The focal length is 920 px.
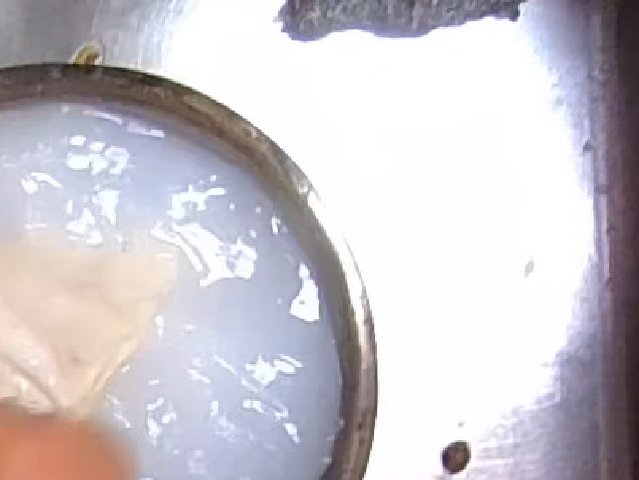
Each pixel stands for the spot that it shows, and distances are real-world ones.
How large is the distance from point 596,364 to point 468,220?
0.430ft

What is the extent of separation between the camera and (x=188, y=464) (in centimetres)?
51.1

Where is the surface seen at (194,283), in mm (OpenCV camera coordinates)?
(-74, 26, 534)

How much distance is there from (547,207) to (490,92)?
95mm

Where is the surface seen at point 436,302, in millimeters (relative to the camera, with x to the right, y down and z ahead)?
(80, 44, 664)

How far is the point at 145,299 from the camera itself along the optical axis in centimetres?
52.2

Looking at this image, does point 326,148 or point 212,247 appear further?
point 326,148

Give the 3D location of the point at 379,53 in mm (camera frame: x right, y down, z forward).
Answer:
(43, -139, 690)

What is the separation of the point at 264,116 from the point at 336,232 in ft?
0.321

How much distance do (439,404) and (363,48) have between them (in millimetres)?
262

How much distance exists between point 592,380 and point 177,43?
37.4cm

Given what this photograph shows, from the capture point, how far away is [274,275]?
0.543 metres

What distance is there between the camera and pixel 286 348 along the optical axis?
0.531m

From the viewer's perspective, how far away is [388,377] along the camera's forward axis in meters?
0.652

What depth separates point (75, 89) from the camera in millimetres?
523

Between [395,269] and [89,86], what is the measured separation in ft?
0.848

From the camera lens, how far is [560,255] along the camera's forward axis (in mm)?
672

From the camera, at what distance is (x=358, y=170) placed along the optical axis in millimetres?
674

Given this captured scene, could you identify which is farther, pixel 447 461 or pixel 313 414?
pixel 447 461

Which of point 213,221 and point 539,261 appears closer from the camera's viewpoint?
point 213,221

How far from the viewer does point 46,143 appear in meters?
0.522
